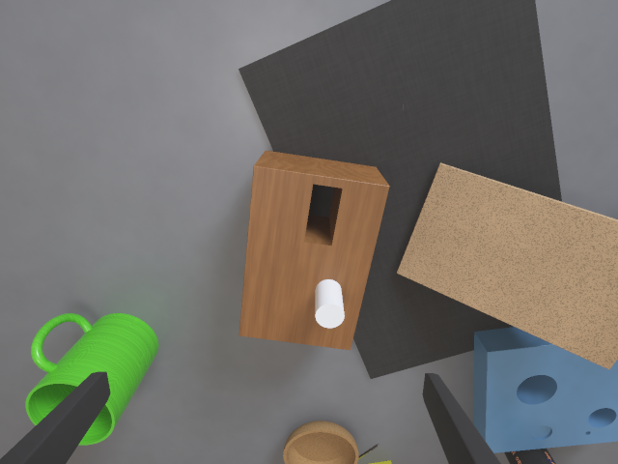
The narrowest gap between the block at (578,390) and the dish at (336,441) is 0.176 m.
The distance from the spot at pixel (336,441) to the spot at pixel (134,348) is 0.334 m.
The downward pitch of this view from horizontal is 67°.
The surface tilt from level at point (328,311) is 0°.
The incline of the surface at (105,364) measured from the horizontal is 90°.
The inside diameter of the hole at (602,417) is 0.036 m.
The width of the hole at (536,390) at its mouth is 0.050 m.
